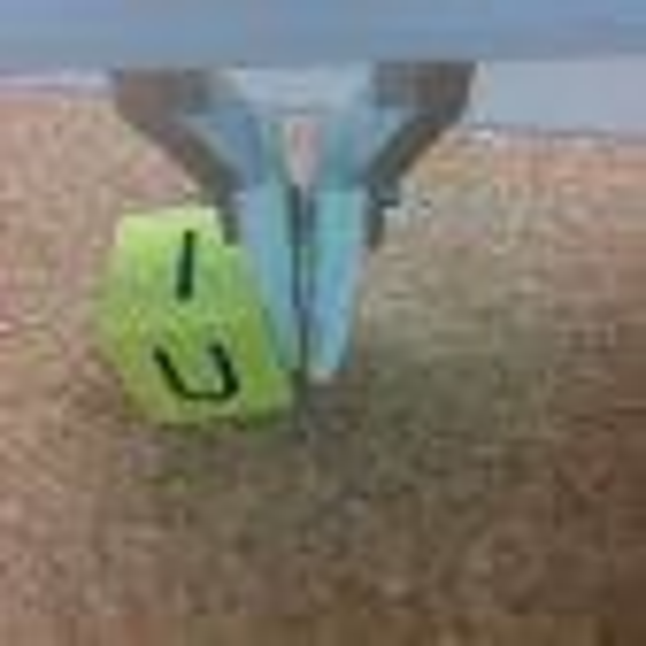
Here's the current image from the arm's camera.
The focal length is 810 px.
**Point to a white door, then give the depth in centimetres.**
I can't find the white door in this picture.

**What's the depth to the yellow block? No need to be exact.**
18 cm

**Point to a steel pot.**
I can't tell, because I don't see any steel pot.

